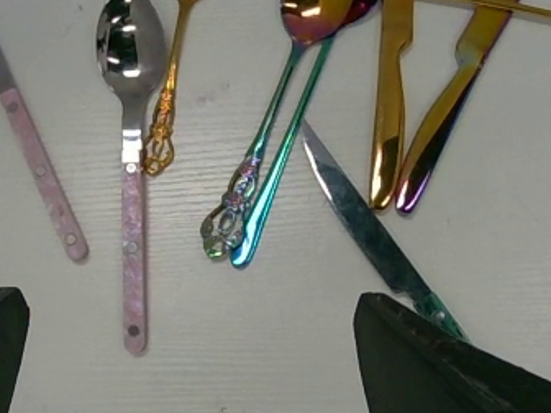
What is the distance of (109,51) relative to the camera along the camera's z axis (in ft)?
1.203

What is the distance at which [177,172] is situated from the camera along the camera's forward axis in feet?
1.212

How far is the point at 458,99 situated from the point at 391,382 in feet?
0.913

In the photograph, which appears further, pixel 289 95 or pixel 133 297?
pixel 289 95

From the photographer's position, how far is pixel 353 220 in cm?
35.8

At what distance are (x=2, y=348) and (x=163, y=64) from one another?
26.9cm

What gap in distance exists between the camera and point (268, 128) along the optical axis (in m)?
0.373

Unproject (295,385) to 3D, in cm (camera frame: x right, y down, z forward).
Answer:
(1.1, 9.5, 33.9)

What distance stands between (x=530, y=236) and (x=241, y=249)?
0.155 meters

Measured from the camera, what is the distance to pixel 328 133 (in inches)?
14.69

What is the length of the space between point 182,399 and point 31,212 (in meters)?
0.139

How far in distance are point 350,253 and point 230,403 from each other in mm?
104

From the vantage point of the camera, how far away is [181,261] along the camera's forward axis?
35.6 centimetres

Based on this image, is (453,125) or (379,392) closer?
(379,392)

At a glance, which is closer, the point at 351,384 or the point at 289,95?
the point at 351,384

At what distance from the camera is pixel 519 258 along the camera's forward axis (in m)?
0.353

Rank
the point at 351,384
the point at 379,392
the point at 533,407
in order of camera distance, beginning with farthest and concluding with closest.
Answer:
1. the point at 351,384
2. the point at 379,392
3. the point at 533,407

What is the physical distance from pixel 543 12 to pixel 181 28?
211 mm

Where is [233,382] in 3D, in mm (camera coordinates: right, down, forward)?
(-23, 94, 340)

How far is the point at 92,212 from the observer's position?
14.33 inches

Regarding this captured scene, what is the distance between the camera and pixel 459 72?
377 mm

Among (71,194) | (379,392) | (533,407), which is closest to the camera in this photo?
(533,407)

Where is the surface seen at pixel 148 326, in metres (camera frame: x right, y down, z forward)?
(-0.070, 0.067, 0.348)
